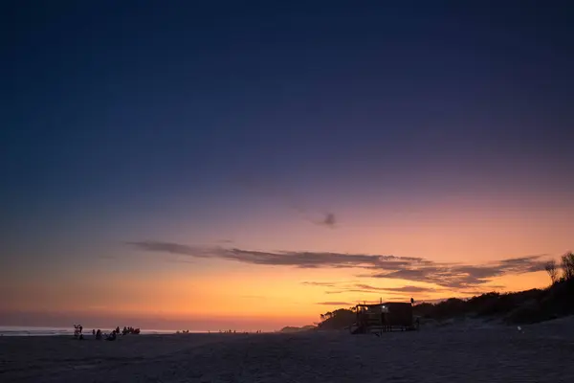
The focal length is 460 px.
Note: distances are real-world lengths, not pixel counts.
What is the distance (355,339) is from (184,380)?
14.0 metres

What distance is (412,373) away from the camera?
17.1m

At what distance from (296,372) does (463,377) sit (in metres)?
7.18

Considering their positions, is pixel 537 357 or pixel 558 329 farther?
pixel 558 329

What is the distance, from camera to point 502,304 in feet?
139

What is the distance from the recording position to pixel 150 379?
70.4 ft

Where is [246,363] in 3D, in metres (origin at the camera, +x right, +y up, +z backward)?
(-2.00, -8.45, -22.62)

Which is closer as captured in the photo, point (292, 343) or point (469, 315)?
point (292, 343)

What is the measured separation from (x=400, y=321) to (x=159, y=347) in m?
24.3

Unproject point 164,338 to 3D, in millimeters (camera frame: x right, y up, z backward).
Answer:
(-16327, -19503, -61031)

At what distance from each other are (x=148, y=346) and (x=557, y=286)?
128 ft

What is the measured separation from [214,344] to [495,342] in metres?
17.2

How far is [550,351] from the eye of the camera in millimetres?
18812

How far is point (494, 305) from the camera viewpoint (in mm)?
42844

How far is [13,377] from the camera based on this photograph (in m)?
25.7

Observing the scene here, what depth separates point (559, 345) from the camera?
20.1 metres

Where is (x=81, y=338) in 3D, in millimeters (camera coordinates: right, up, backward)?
(-24323, -17406, -54469)

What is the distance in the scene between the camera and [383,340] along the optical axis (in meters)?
28.7

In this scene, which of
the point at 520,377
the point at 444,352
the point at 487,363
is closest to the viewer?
the point at 520,377

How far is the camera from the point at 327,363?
21.2m

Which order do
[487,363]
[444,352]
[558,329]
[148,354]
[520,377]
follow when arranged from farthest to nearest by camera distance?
[148,354]
[558,329]
[444,352]
[487,363]
[520,377]

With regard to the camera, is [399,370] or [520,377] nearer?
[520,377]

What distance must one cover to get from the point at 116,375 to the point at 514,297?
36.2m
